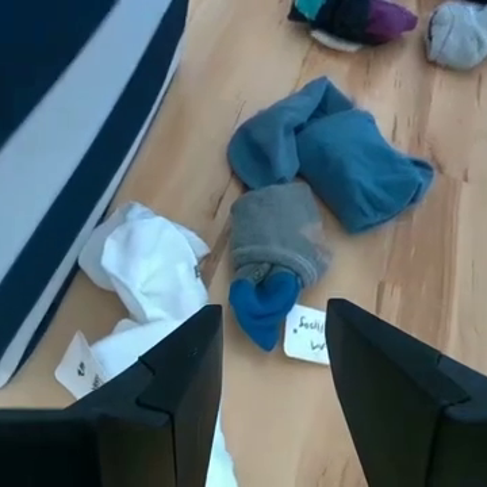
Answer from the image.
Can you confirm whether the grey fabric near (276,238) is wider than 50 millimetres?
yes
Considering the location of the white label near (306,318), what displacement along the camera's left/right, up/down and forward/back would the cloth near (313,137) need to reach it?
13 millimetres left, then 143 millimetres down, then 43 millimetres back
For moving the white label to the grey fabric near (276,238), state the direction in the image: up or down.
up
